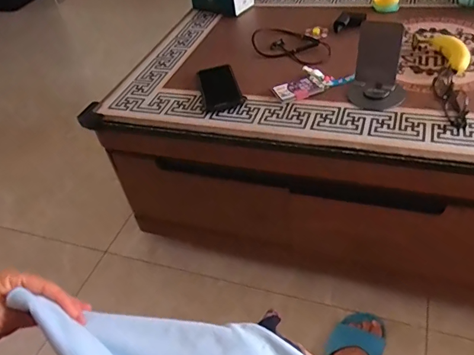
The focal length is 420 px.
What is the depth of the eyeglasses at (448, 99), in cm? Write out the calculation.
Opposite edges: (437, 72), (466, 127)
True size: about 10.5 cm
Size in the image = sqrt((466 - 437)^2 + (127 - 72)^2) = 62 px
Distance from the camera = focal length * true size / size in the image = 420 * 10.5 / 62 = 71.1 cm
